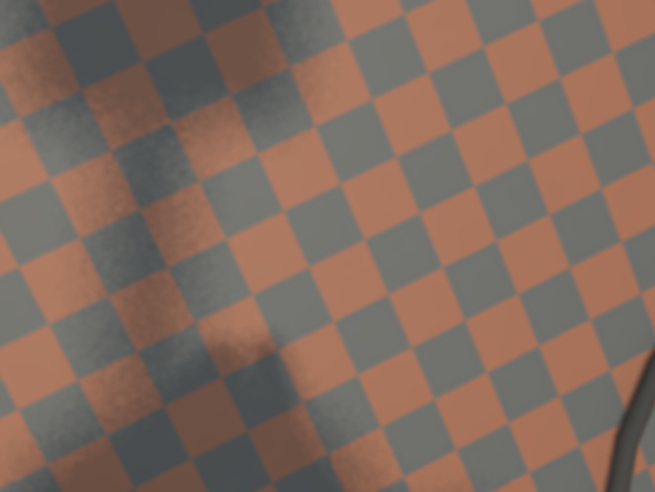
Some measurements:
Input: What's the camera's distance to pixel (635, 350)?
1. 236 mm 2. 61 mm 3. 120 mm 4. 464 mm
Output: 1
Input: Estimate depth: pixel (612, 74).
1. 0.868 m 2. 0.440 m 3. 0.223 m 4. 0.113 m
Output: 3
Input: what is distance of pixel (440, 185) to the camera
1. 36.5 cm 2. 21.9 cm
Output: 2
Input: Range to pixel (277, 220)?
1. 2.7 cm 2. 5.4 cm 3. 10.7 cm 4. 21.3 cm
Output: 4
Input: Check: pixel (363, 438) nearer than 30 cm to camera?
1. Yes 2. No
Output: 1
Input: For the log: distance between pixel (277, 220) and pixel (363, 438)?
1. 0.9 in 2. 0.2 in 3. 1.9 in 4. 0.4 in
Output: 3
